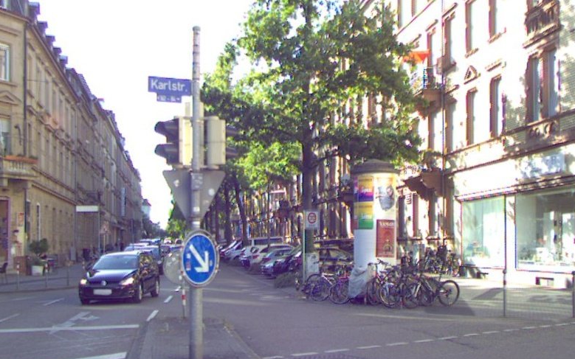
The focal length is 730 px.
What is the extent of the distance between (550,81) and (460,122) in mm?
7629

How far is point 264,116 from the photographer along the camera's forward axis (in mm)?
26988

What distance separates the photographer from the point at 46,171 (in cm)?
4319

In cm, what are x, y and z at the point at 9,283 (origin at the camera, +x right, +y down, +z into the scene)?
(-1142, 409, 2908)

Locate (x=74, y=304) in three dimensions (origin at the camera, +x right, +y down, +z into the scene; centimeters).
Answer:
(-580, 328, 1935)

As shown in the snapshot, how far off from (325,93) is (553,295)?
12.0m

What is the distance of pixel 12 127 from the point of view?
1378 inches

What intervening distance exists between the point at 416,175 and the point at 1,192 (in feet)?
65.8

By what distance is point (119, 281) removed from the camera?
65.8ft

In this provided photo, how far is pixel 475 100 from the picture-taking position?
3205 cm

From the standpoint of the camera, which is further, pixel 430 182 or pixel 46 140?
pixel 46 140

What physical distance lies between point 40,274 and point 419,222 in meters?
19.4

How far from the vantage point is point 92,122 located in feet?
222

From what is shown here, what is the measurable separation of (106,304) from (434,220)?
68.6ft

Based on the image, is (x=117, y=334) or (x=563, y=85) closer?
(x=117, y=334)

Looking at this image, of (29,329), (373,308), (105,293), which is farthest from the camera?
(105,293)

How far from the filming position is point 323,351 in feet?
33.6

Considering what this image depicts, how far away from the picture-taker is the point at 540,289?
2250 cm

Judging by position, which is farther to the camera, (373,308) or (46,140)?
(46,140)

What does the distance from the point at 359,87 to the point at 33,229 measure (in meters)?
18.6

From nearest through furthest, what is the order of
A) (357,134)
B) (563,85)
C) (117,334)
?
(117,334)
(563,85)
(357,134)

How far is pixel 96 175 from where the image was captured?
236ft

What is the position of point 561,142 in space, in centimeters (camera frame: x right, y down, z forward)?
(871, -110, 2445)
